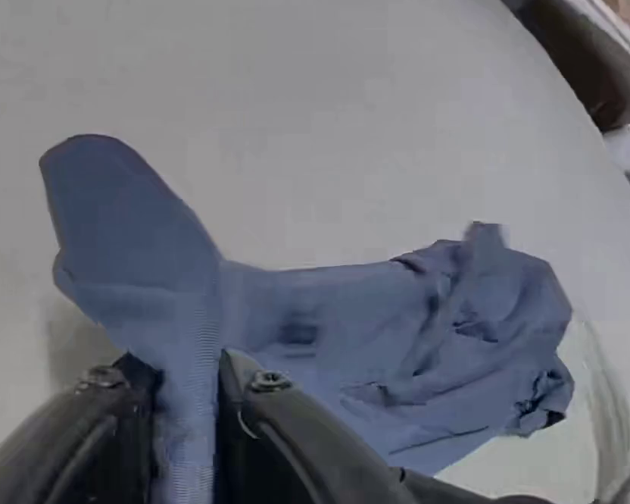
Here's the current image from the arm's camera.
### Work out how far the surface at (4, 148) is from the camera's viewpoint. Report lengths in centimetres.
Close to 21 centimetres.

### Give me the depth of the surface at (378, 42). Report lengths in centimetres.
Its depth is about 47 centimetres.

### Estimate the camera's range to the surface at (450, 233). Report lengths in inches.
Approximately 14 inches.

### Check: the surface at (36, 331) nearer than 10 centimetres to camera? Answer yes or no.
No

